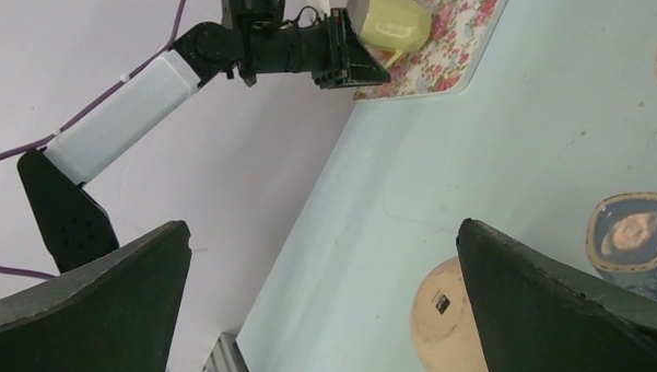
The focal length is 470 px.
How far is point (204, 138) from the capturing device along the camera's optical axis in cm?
81.3

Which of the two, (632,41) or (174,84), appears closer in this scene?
(632,41)

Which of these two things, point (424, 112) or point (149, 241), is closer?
point (149, 241)

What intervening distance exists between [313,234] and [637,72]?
0.493 meters

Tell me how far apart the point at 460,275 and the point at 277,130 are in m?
0.598

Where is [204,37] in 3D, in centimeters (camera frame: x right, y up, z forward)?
(-14.1, 16.9, 53.2)

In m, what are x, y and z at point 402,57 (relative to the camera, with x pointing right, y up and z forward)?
(0.118, 0.204, 0.744)

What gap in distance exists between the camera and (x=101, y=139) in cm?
50.4

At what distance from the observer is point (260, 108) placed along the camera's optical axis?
2.758 ft

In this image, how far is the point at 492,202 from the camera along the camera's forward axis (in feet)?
1.455

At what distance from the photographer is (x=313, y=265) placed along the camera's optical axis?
69.8cm

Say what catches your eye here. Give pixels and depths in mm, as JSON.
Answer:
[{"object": "cream mug", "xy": [391, 18], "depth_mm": 633}]

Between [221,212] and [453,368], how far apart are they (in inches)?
24.33

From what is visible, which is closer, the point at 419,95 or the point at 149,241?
the point at 149,241

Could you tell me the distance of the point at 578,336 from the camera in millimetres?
81

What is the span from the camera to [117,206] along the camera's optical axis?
780 mm

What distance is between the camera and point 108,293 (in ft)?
0.308

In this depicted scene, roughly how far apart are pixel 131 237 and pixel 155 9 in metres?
0.380
